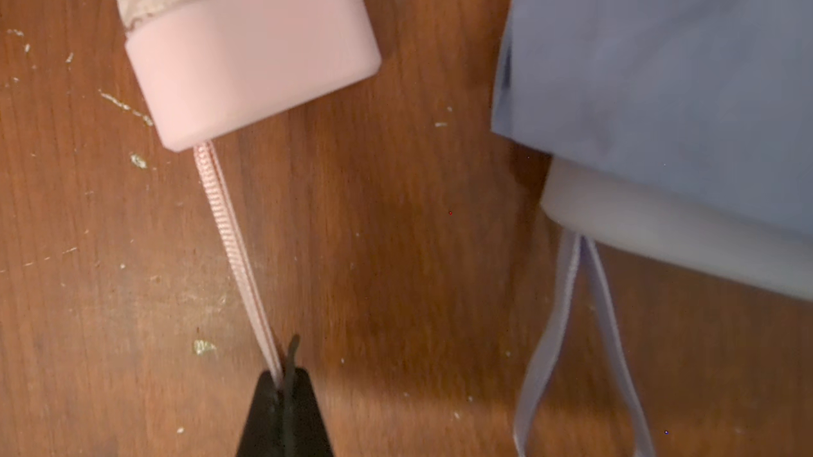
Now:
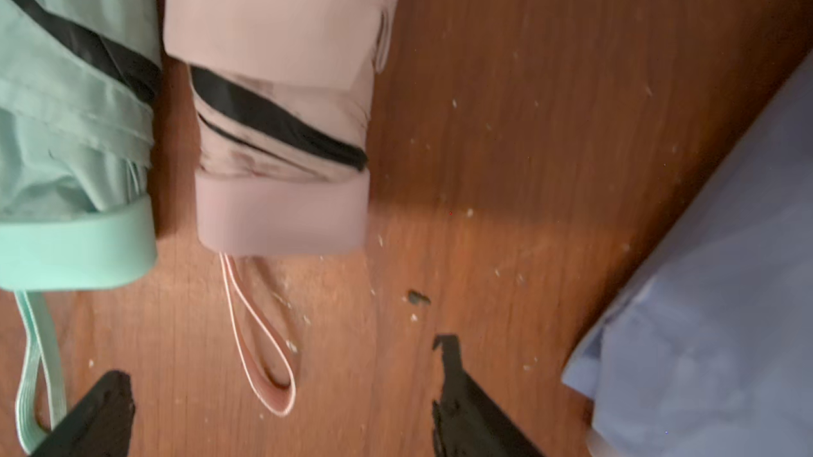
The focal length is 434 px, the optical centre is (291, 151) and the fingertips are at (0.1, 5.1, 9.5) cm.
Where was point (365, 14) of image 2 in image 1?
out of view
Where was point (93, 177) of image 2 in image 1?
out of view
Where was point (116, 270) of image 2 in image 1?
out of view
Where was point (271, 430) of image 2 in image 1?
[138, 285]
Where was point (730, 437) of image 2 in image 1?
[701, 34]
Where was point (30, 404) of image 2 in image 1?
out of view
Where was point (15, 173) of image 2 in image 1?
out of view
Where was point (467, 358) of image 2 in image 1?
[356, 129]
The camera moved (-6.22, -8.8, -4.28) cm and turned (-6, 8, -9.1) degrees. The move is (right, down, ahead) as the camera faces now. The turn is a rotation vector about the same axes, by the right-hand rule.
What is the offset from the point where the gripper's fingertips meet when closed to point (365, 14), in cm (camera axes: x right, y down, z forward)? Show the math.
Match in image 1: out of view, so can't triangulate
Depth ≈ 11.4 cm
Right of the camera ≈ 2.0 cm
Down from the camera ≈ -3.4 cm
From the fingertips = (right, down, depth) − fingertips = (2.0, -3.4, 11.4) − (0.1, 5.1, 9.5) = (1.9, -8.5, 1.9) cm
If I closed now, would that point be between the fingertips? no
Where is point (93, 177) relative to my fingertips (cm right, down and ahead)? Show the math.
Match in image 1: out of view, so can't triangulate
Depth ≈ 12.8 cm
Right of the camera = (x − centre x) × depth ÷ focal length = (93 − 291) × 12.8 ÷ 434 = -5.8 cm
Down from the camera = (y − centre y) × depth ÷ focal length = (177 − 151) × 12.8 ÷ 434 = 0.8 cm
From the fingertips = (right, down, depth) − fingertips = (-5.8, 0.8, 12.8) − (0.1, 5.1, 9.5) = (-5.9, -4.3, 3.3) cm
If I closed now, would that point be between the fingertips? no
